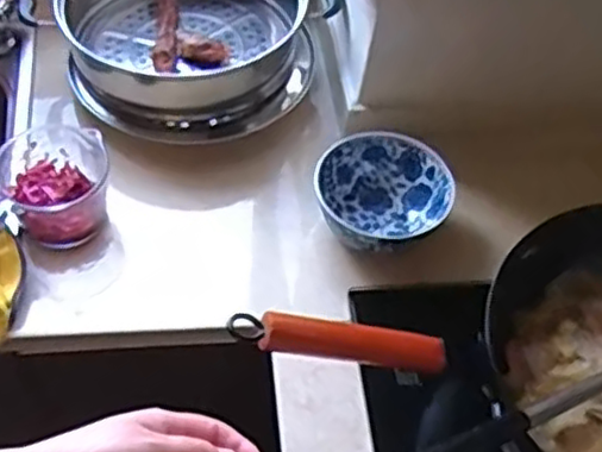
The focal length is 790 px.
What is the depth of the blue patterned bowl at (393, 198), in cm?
85.5
